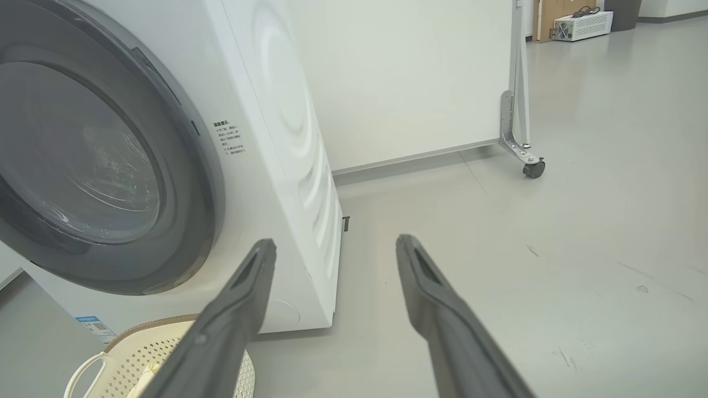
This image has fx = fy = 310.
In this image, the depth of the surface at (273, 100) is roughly 18.5 in.
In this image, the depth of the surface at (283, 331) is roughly 24.7 in.
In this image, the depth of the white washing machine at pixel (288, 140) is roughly 20.4 in.
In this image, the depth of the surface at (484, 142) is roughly 43.4 in.
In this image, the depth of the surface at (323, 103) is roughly 39.7 in.
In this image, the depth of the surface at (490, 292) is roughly 25.7 in.
